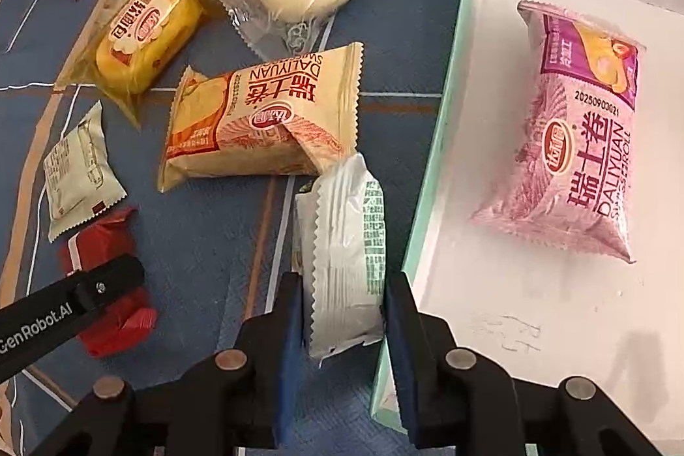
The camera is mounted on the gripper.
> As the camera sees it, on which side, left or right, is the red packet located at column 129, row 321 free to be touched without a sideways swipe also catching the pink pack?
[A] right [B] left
[B]
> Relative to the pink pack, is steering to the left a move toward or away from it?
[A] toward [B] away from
[B]
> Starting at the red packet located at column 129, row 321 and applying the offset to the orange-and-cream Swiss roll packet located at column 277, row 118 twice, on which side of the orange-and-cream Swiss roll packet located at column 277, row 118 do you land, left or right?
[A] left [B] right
[B]
